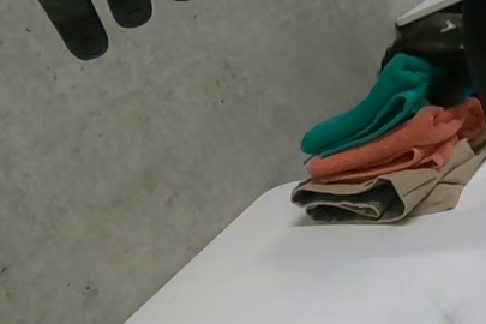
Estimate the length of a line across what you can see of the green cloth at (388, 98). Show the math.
Actual size ≈ 18.1 cm
Edges: (324, 155), (429, 64)
Apparent size = √((429 - 324)² + (155 - 64)²) = 139 px
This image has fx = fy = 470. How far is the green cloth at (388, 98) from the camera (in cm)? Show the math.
Distance = focal length · actual size / apparent size = 470 · 18.1 / 139 = 61.2 cm
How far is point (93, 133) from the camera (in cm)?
73.6
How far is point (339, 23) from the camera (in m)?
1.400
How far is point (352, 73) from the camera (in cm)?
139.7
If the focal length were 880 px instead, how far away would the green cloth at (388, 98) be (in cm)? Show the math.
Distance = focal length · actual size / apparent size = 880 · 18.1 / 139 = 114.6 cm
